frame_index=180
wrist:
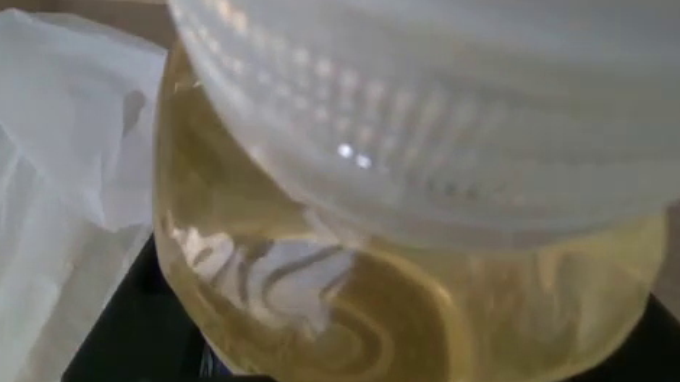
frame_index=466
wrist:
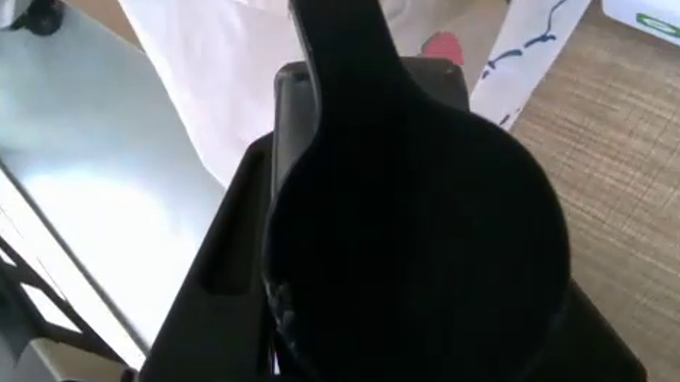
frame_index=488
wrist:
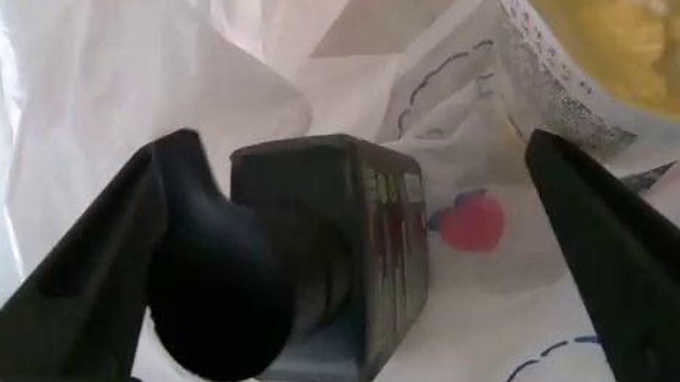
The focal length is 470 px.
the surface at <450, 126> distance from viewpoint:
20 centimeters
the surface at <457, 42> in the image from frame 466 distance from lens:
25 centimeters
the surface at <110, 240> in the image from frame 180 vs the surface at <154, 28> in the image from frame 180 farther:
the surface at <154, 28> in the image from frame 180
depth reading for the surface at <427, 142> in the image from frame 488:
20 centimeters
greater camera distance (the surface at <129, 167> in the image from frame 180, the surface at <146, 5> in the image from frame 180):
the surface at <146, 5> in the image from frame 180
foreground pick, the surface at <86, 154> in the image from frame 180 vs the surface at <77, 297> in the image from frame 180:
the surface at <86, 154> in the image from frame 180
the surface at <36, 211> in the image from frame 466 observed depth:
221 centimeters
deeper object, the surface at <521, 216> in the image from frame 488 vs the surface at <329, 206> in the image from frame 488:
the surface at <521, 216> in the image from frame 488
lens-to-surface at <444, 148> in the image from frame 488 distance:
20 centimeters
